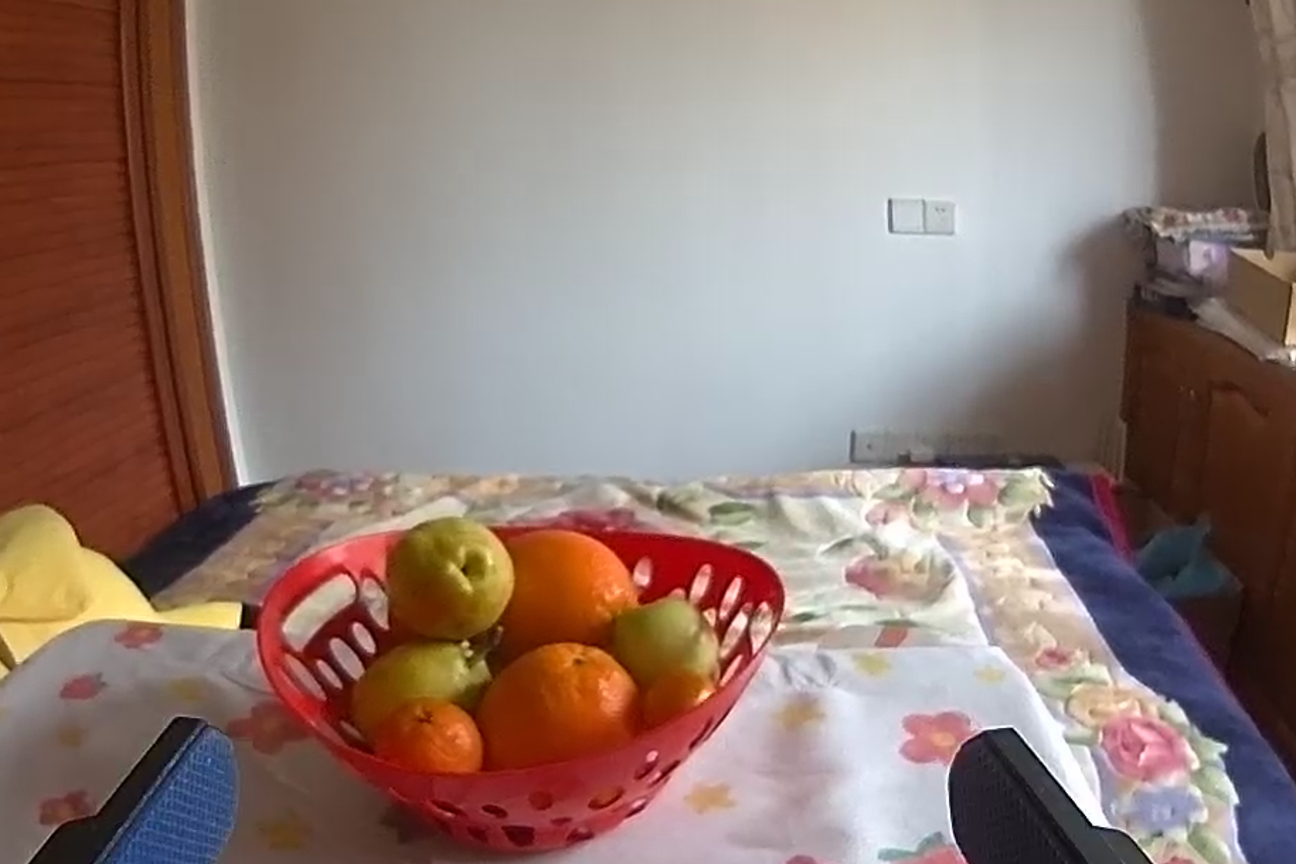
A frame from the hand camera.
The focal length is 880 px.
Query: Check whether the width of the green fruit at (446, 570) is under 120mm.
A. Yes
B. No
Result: A.
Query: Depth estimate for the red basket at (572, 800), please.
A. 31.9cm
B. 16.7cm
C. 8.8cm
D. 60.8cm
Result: A.
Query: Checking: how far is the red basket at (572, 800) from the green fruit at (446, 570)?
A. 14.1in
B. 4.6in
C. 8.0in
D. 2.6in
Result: B.
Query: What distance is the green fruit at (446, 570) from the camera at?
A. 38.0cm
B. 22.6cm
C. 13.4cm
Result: A.
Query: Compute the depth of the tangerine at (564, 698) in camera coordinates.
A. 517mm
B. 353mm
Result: B.
